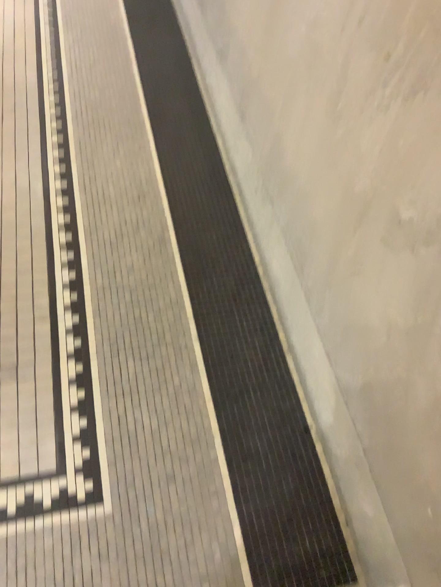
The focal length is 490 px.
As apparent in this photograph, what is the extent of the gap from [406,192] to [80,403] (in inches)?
38.4

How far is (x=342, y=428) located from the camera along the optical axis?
1225mm

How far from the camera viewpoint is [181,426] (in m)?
1.35

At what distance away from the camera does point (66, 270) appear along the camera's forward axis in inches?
61.2

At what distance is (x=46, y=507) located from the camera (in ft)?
3.87

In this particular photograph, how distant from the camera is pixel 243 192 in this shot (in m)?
1.80

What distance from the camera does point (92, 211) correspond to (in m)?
1.71

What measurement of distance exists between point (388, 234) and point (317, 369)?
19.7 inches

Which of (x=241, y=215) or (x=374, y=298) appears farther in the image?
(x=241, y=215)

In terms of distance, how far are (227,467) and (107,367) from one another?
1.44ft

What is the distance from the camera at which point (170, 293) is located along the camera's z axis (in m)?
1.58

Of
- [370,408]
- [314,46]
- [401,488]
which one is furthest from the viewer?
[314,46]

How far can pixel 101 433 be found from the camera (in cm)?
129

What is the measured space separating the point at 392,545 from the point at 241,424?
484 millimetres

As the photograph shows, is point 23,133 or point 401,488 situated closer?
point 401,488

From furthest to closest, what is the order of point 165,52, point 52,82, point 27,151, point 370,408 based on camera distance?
point 165,52
point 52,82
point 27,151
point 370,408

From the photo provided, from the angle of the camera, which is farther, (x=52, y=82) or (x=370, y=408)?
(x=52, y=82)

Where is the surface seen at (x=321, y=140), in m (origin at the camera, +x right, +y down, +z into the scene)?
(0.24, -0.37, 1.18)

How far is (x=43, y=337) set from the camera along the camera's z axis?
4.63 ft

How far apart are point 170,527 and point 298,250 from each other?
80 centimetres

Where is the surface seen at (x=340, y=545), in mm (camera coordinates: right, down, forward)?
(305, 654, 1252)

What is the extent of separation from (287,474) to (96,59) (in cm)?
193

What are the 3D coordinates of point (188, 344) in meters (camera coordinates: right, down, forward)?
(-0.10, 0.16, 1.49)
